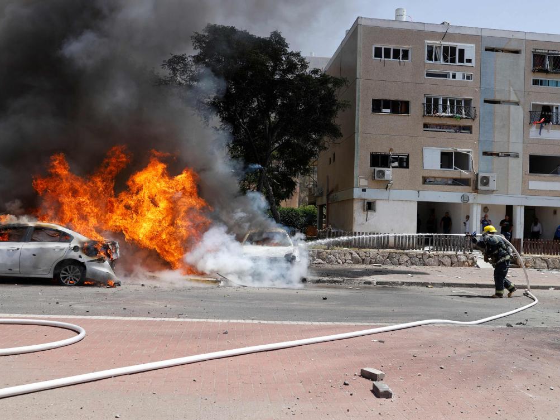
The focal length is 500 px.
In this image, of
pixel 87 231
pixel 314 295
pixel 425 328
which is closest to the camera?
pixel 425 328

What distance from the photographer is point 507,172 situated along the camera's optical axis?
27.9m

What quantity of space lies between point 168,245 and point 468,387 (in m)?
9.45

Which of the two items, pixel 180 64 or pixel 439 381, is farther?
pixel 180 64

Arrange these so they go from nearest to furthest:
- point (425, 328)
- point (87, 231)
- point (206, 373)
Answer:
point (206, 373) < point (425, 328) < point (87, 231)

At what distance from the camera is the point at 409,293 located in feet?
38.7

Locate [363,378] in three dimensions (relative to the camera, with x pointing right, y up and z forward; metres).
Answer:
(0.81, -1.64, 4.90)

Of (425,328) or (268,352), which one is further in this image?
(425,328)

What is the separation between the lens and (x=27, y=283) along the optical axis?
1069 centimetres

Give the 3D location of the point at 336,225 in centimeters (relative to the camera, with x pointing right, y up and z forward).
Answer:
(347, -93, 3119)

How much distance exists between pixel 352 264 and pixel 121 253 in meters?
8.61

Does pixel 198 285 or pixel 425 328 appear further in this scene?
pixel 198 285

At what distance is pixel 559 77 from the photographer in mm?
28304

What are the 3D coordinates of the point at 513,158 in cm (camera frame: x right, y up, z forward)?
(1292, 284, 2798)

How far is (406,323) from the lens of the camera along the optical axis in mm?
7265

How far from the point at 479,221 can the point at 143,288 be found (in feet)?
72.2

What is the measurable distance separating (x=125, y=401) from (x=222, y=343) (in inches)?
75.1

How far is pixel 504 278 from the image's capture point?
37.2ft

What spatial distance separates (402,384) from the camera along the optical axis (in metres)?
4.80

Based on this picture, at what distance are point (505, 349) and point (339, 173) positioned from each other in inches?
972

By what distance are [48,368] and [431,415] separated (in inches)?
140

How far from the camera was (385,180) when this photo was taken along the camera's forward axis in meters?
26.9

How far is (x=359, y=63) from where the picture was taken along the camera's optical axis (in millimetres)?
26603
